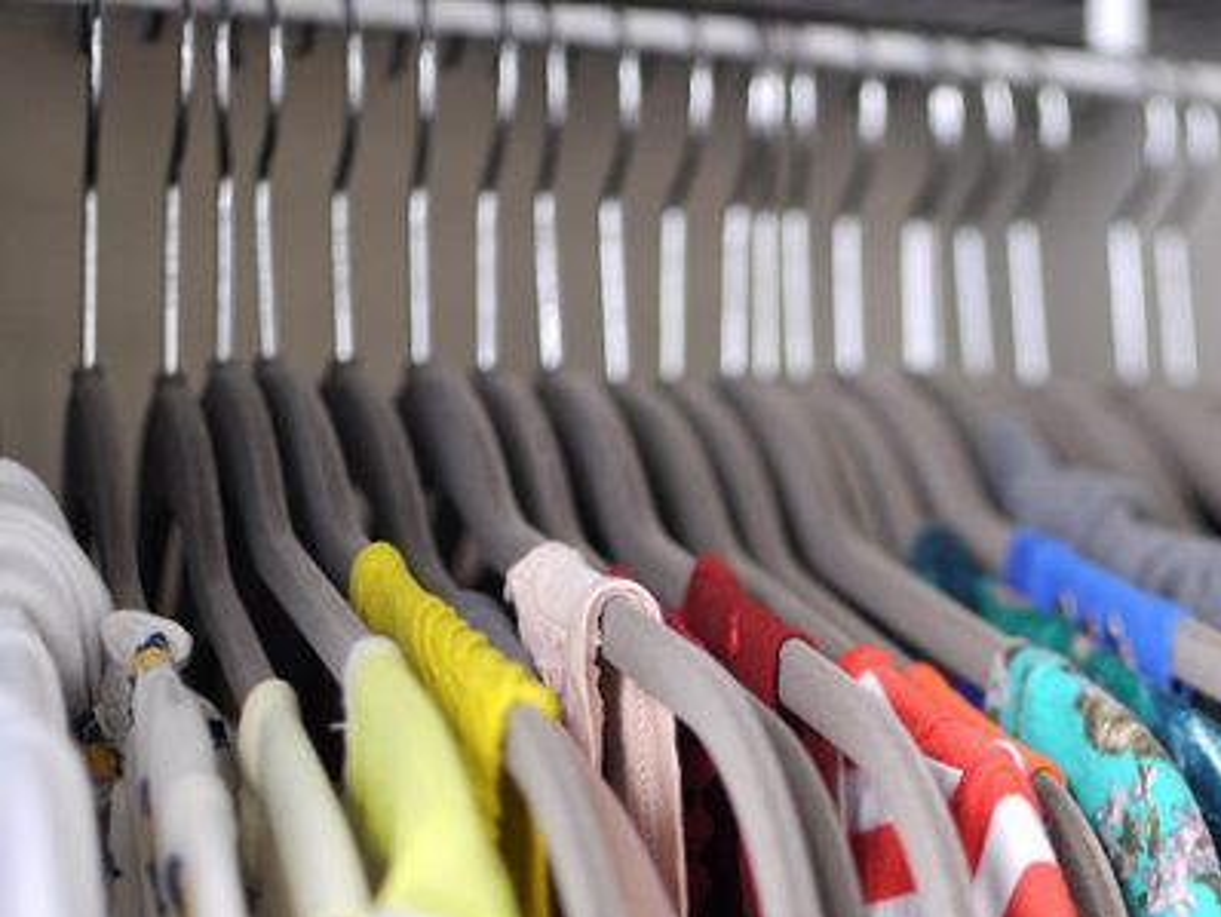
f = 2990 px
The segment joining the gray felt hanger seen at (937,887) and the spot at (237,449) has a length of 274 mm.
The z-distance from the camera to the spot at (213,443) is 813 mm.
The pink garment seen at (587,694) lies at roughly 693 mm from the camera.
